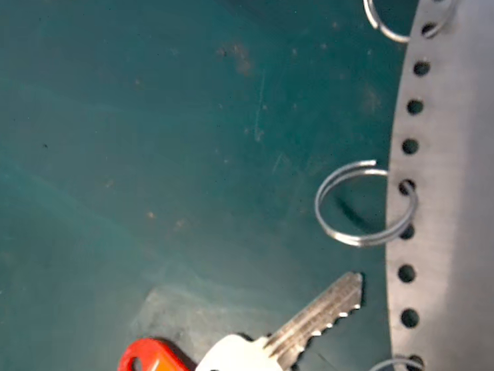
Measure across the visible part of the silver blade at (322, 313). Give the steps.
Real span ≈ 3.0 cm
Edges: (273, 357), (362, 278)
Span in pixels = √((362 − 273)² + (357 − 278)²) = 119 px
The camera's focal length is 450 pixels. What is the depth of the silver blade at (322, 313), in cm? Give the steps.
Distance = focal length × real span / span in pixels = 450 × 3.0 / 119 = 11.3 cm
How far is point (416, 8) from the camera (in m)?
0.117
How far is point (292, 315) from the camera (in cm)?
11.8
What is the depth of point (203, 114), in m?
0.141
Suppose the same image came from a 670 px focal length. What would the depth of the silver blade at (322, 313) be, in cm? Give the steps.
Distance = focal length × real span / span in pixels = 670 × 3.0 / 119 = 16.9 cm
